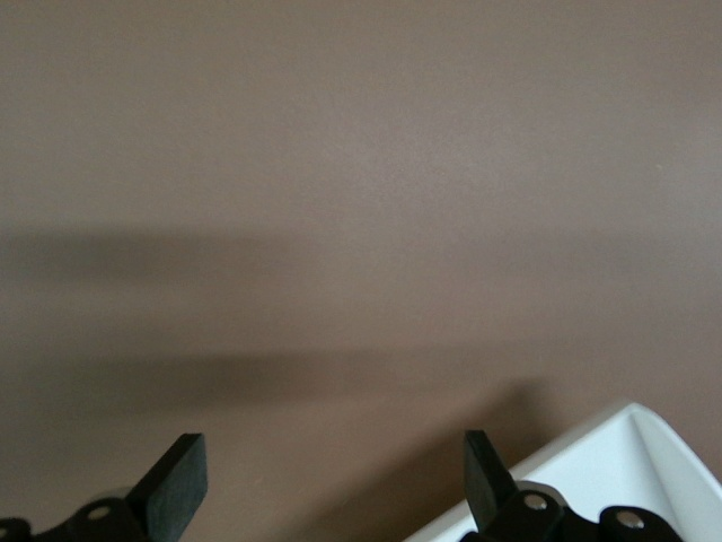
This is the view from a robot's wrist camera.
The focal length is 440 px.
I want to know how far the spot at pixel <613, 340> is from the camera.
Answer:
0.333 meters or so.
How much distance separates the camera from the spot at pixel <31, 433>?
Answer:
It's 0.262 meters away.
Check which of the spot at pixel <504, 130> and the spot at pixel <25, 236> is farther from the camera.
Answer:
The more distant is the spot at pixel <504, 130>.
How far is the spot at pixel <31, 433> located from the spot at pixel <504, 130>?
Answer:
Around 0.352 meters.
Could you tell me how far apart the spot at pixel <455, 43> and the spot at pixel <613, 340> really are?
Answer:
I get 0.244 meters.
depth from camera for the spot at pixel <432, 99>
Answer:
It's 0.276 meters away.
